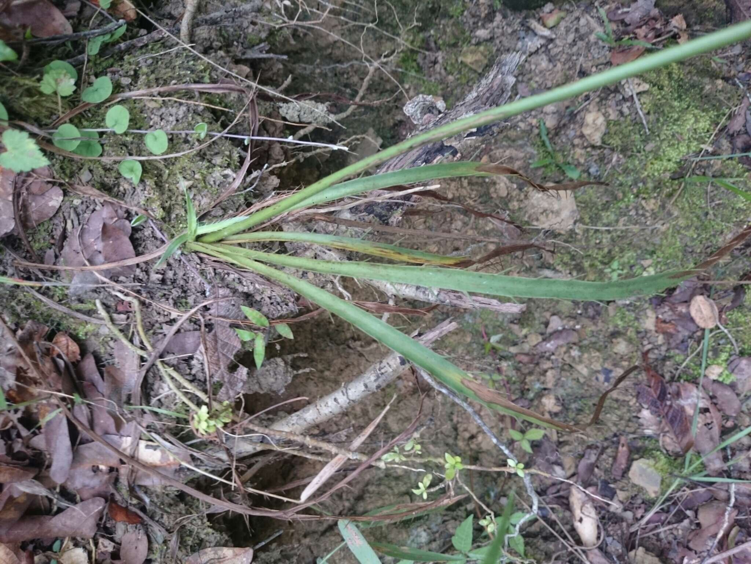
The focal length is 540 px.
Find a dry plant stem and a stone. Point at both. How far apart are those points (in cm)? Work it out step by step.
Dry plant stem: pixel (347, 391), depth ≈ 31.0 cm
Stone: pixel (551, 210), depth ≈ 35.7 cm
Difference in the image plane ≈ 17.2 cm
Depth difference = 35.7 - 31.0 = 4.7 cm
Straight-line distance = √(difference in the image plane² + depth difference²) = √(17.2² + 4.7²) = 17.8 cm
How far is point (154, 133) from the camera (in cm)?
26.5
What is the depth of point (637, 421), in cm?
35.7
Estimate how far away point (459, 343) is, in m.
0.37
